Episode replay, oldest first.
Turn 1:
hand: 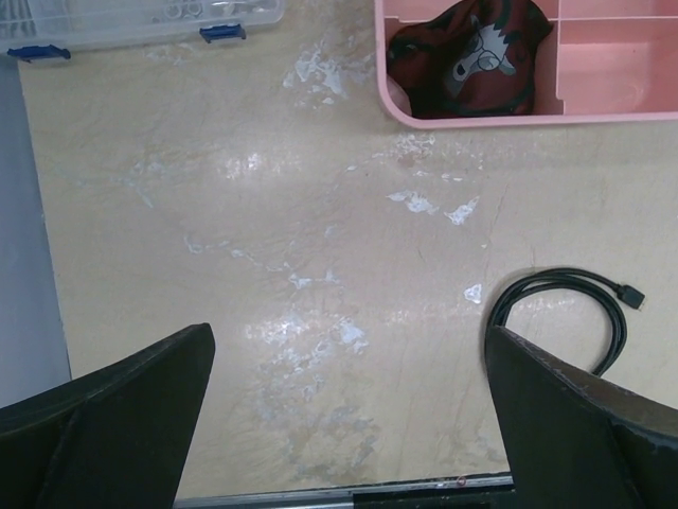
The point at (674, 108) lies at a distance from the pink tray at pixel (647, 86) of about 0.043 m.
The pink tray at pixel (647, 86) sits 0.344 m from the camera.
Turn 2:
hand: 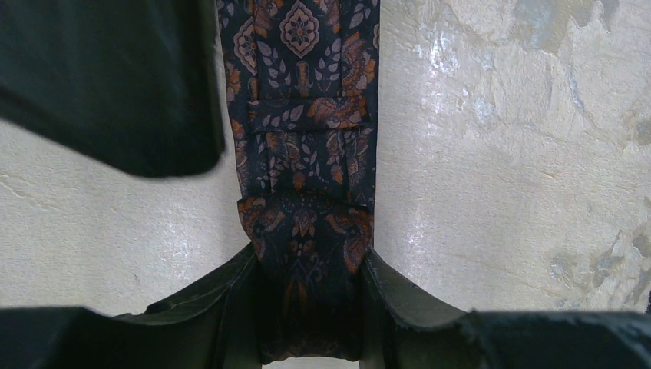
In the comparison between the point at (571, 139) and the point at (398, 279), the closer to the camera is the point at (398, 279).
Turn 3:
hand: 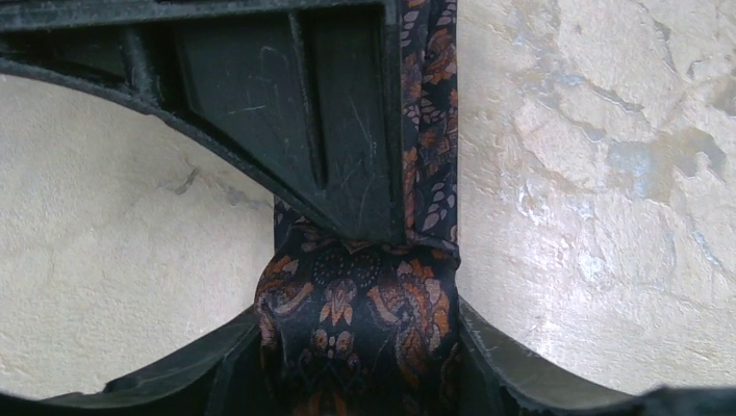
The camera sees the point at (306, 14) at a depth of 0.098 m.
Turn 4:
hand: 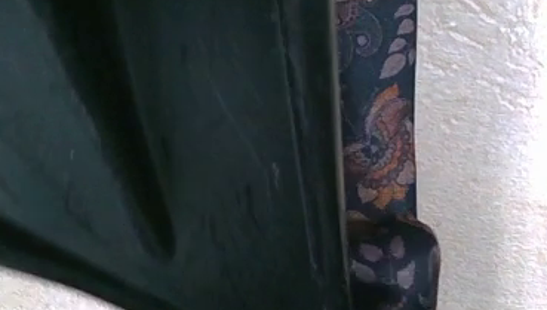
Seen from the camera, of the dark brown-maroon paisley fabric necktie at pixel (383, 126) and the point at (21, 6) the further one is the dark brown-maroon paisley fabric necktie at pixel (383, 126).
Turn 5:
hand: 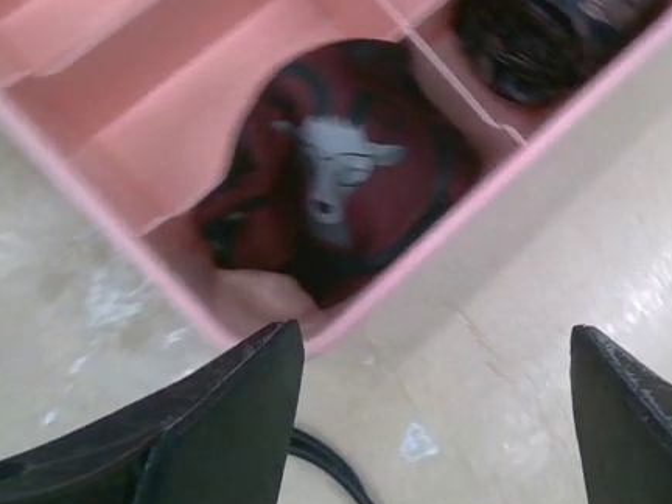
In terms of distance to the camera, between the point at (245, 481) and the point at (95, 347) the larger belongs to the point at (95, 347).
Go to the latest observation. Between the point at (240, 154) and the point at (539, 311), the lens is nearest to the point at (240, 154).
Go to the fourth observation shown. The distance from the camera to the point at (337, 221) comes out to 0.078 m.
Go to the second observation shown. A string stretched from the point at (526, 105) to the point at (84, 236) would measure 0.209 m.
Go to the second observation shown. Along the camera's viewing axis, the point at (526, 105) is 0.150 m out.
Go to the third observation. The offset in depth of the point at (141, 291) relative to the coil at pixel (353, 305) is 0.043 m.
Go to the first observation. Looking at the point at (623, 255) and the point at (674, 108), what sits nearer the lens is the point at (674, 108).
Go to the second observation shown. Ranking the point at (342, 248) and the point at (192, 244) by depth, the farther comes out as the point at (192, 244).
